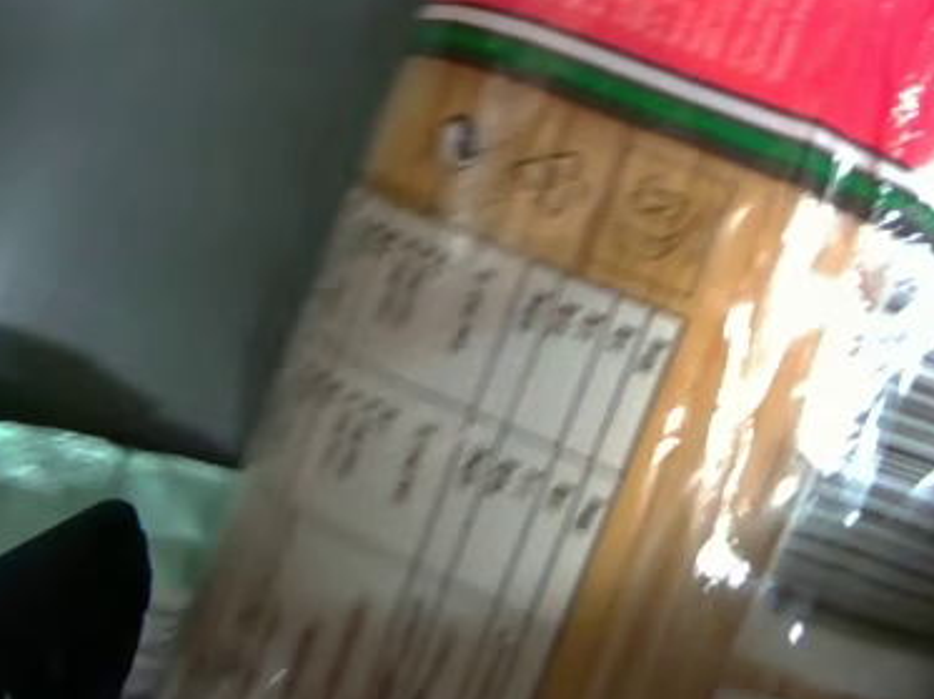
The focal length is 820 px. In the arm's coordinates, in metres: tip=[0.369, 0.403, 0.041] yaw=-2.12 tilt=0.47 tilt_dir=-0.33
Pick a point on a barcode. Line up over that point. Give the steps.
Barcode: pixel (892, 542)
Where the gripper would land: (534, 548)
Error right in the picture ≈ 0.037 m
Error up in the picture ≈ 0.006 m
Picture right, in the arm's axes = (cos(yaw), sin(yaw)) = (cos(-2.12), sin(-2.12)) = (-0.522, -0.853)
Picture up, in the arm's axes = (-sin(yaw), cos(yaw)) = (0.853, -0.522)
Move = error right × picture right + error up × picture up = 0.037 × (-0.522, -0.853) + 0.006 × (0.853, -0.522) = (-0.014, -0.035) m
Goal = tip + move = (0.369, 0.403) + (-0.014, -0.035) = (0.355, 0.368) m
Length of the move = √((-0.014)² + (-0.035)²) = 0.038 m
Lined up before the move (within 0.02 m)? 0.038 ≥ 0.02, so no
